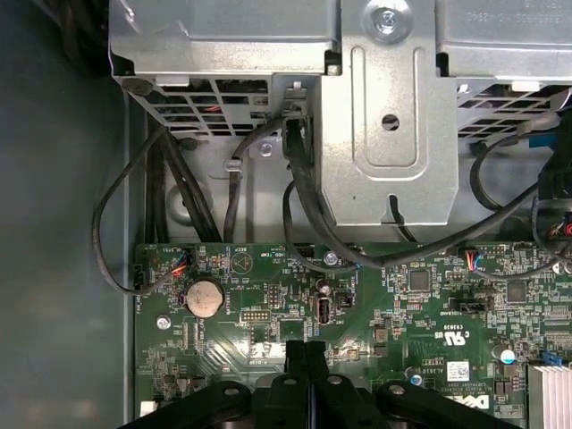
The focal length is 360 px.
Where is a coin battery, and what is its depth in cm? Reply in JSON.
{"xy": [203, 298], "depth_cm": 19.4}
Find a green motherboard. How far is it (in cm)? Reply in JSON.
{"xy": [429, 309], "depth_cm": 20.4}
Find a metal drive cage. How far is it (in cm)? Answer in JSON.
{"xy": [389, 169], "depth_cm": 12.2}
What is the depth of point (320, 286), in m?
0.192
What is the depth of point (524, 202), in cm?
18.7
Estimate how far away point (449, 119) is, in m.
0.124
